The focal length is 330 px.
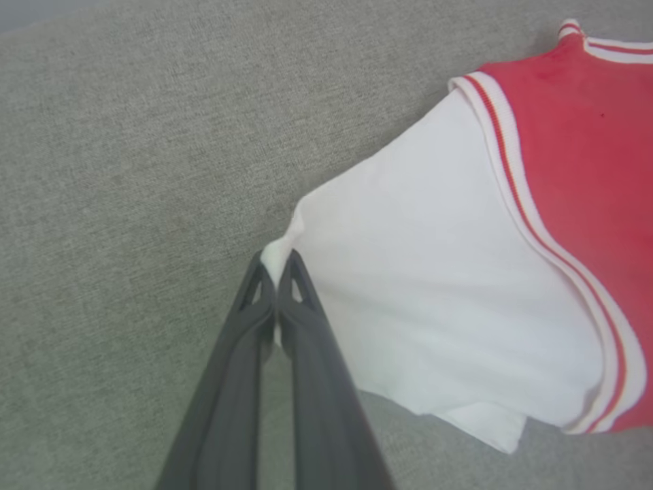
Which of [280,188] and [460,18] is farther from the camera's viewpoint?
[460,18]

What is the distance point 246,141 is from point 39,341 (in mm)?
118

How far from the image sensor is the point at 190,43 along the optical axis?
0.501ft

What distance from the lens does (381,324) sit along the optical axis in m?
0.138

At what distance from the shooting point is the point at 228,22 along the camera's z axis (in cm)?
15.7

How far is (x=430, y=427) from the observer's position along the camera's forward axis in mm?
143

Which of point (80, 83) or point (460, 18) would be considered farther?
point (460, 18)

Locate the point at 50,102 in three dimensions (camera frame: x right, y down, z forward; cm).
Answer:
(-12.7, -6.6, 13.6)

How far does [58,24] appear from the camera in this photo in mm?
145

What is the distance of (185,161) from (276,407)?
111mm

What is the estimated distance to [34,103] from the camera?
135 millimetres

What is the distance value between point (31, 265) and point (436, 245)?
0.551 ft

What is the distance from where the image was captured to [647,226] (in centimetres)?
16.1

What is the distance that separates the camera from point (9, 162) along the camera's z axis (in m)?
0.128

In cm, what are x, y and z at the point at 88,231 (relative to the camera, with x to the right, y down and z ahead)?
(-9.9, -0.6, 12.9)

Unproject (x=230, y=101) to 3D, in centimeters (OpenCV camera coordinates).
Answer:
(-4.5, -6.7, 15.0)

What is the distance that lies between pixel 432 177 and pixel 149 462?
161 millimetres

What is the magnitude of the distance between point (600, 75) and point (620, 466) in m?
0.188

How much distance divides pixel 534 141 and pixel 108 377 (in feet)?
0.683

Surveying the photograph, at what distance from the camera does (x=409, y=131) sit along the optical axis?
0.152 m
